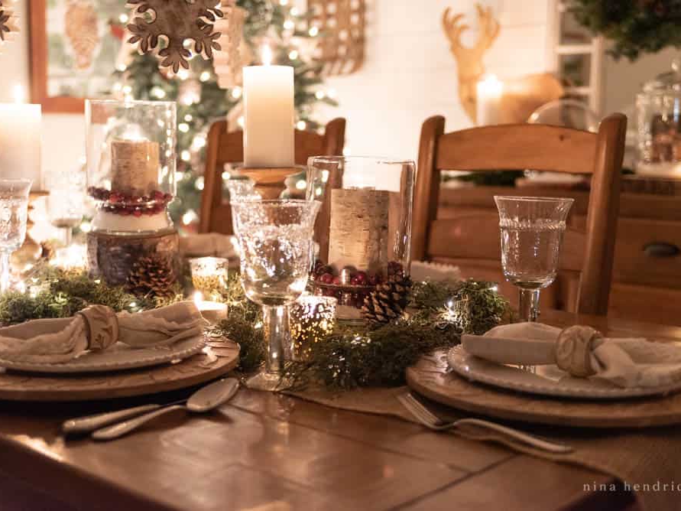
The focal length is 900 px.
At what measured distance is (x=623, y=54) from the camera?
3.01 meters

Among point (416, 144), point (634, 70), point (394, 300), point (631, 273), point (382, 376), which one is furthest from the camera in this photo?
point (416, 144)

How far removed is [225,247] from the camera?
172cm

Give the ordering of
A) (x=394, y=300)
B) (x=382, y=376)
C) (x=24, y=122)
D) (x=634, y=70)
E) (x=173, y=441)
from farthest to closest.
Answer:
(x=634, y=70), (x=24, y=122), (x=394, y=300), (x=382, y=376), (x=173, y=441)

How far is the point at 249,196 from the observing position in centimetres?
122

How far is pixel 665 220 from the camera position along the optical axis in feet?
8.64

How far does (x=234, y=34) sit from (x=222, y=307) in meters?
0.77

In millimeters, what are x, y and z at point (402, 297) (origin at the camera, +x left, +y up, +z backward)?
(-77, -52, -1124)

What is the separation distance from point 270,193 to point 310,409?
0.40 m

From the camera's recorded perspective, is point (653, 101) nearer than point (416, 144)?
Yes

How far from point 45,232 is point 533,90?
2.00 metres

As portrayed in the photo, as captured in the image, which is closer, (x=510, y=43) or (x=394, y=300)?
(x=394, y=300)

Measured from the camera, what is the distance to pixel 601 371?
2.79 feet

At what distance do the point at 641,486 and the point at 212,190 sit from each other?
1.60m

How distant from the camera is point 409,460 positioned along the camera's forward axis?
0.72 m

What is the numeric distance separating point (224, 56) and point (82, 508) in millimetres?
1014

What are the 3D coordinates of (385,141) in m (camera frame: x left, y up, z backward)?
(-0.26, 0.64, -5.11)

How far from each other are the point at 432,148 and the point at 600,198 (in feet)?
1.33

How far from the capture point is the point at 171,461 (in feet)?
2.33

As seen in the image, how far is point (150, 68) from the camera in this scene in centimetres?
445

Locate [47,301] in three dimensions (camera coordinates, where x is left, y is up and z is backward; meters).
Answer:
(0.39, -0.06, -1.20)

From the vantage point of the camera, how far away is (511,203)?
3.57 ft
